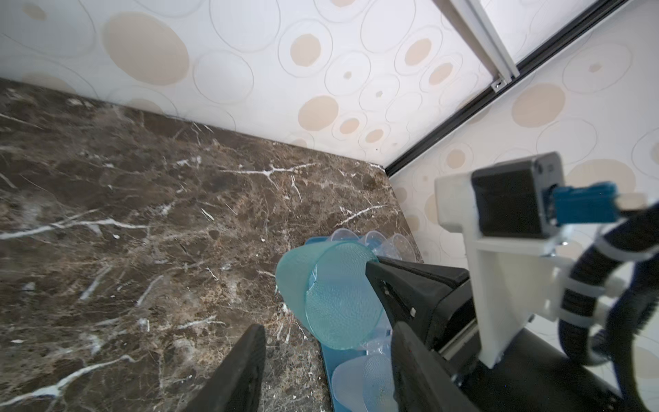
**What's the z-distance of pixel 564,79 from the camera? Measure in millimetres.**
around 576mm

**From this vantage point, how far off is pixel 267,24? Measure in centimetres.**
around 37.6cm

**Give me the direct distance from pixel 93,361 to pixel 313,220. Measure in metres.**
around 0.385m

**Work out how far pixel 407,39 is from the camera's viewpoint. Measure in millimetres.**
around 477mm

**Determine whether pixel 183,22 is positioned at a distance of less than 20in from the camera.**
yes

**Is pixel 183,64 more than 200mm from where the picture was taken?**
yes

